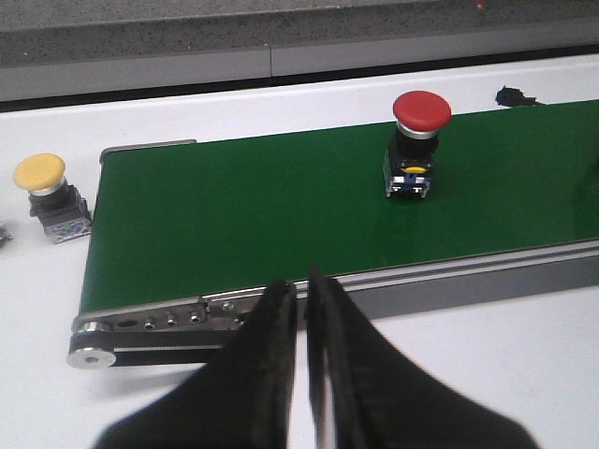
Prompt: From the camera, how far is the point at (45, 194), in millimetres? A rough figure will do. Leave out the unit.
Response: 367

Prompt: Is the point at (544, 285) nearer than 160 millimetres to the camera or not? True or false?
Response: false

Prompt: How far would I have to move to get from the point at (329, 50) to the point at (544, 285) in a straight line, in millimetres? A rough figure will do. Leave out the unit.
Response: 342

Prompt: I want to know how far the point at (45, 194) is from the point at (53, 412). [millimetres] A rough figure will do. Leave out the unit.
Response: 162

Prompt: how far the point at (227, 372) from the point at (460, 116)
[millimetres] A rough figure will do. Leave out the unit.
Response: 393

Prompt: Say which is nearer to the lens: the point at (329, 50) or the point at (78, 224).
Response: point at (78, 224)

